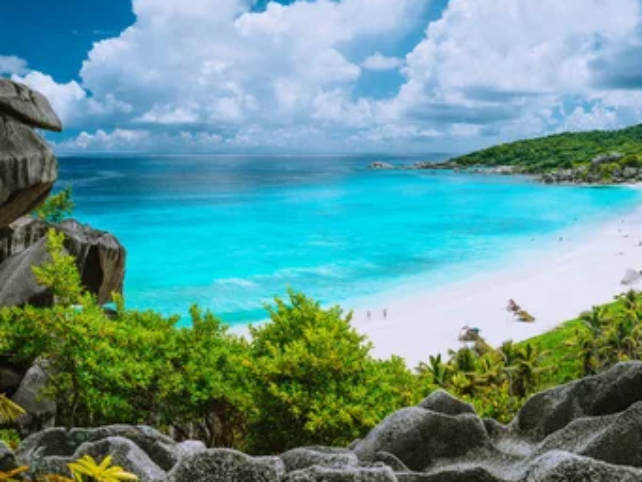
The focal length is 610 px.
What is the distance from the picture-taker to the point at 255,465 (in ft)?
15.8

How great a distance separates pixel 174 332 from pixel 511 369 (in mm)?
16670

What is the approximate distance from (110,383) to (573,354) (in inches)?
1049

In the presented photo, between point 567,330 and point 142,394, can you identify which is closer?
point 142,394

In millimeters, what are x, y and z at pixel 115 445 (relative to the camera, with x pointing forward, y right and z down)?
(5797, -1918, 1913)

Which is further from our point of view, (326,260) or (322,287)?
(326,260)

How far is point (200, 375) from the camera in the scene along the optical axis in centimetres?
1624

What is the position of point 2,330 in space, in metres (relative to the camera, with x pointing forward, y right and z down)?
(16.73, -8.59, 2.41)

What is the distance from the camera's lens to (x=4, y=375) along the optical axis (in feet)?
74.3

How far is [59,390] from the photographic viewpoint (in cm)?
1723

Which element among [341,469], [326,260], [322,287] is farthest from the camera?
[326,260]

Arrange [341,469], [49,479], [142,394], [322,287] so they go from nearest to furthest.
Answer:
[49,479]
[341,469]
[142,394]
[322,287]

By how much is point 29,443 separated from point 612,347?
27.7 metres

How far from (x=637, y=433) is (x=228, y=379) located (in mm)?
12323

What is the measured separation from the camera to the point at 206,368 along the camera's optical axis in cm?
1650

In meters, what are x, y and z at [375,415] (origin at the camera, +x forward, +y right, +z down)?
(15.17, 1.37, 4.33)

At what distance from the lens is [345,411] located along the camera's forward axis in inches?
568

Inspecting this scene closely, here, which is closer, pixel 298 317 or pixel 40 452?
pixel 40 452

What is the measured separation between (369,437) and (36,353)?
11941mm

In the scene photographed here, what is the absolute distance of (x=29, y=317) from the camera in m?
16.6

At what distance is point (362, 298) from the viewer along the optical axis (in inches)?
2123

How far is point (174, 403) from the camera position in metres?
16.5

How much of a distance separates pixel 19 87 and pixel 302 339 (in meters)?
18.4
